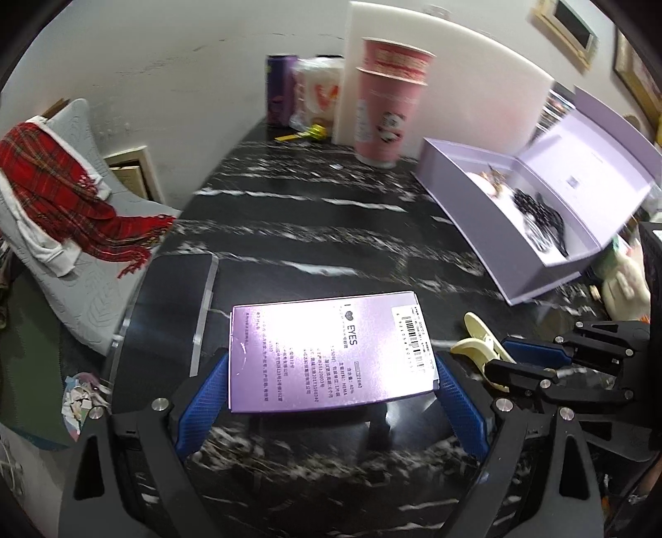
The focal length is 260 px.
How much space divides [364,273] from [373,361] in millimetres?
110

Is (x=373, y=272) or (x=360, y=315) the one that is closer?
(x=360, y=315)

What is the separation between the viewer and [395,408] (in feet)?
0.464

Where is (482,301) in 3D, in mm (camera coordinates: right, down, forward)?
(138, 19, 199)

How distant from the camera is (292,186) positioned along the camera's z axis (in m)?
0.274

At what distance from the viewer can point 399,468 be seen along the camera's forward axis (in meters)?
0.117

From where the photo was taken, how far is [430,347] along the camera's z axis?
0.345 feet

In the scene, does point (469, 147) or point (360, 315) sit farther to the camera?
point (469, 147)

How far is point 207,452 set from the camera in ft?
0.368

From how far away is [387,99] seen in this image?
23.6 cm

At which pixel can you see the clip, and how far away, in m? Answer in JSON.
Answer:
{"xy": [482, 344], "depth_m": 0.149}

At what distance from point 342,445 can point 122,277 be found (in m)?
0.651

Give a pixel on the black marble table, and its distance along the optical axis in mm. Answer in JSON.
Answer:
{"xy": [297, 214], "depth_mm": 243}

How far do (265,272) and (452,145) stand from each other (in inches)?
11.84

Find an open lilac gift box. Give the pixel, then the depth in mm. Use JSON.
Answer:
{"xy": [516, 214], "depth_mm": 300}

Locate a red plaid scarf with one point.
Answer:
(62, 186)

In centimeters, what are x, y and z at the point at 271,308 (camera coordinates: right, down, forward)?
(-2.7, 1.3, 11.3)

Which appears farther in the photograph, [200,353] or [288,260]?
[288,260]

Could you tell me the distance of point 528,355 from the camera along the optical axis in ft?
0.449

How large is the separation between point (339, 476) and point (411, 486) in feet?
0.151

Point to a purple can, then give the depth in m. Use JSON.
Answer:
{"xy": [279, 89], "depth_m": 0.331}

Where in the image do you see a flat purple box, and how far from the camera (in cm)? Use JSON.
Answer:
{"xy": [331, 352], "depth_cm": 10.4}

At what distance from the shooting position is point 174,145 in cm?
57.4
